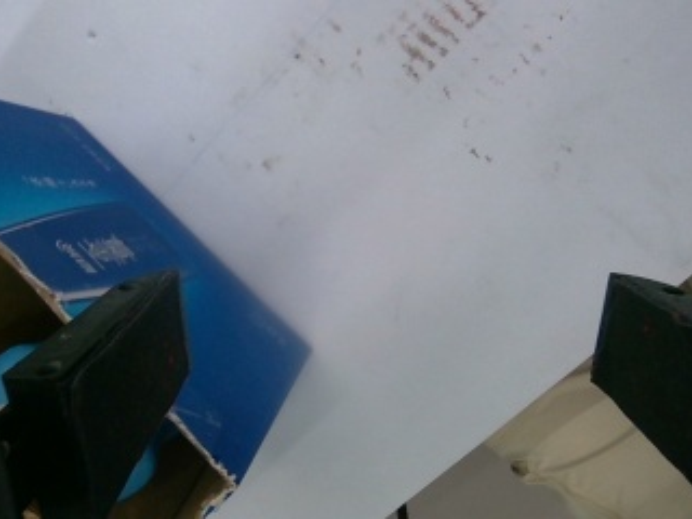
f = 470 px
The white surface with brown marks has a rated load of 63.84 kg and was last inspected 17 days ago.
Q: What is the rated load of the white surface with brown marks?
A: 63.84 kg
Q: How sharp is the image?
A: The image is somewhat soft and slightly blurry.
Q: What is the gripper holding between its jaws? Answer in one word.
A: Nothing
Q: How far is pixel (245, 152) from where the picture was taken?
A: 33.6 centimetres
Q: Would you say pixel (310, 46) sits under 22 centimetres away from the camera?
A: no
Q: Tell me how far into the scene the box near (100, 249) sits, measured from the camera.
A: 23.4 centimetres
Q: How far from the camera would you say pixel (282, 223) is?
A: 34.1 centimetres
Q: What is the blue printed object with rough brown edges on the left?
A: An open cardboard box
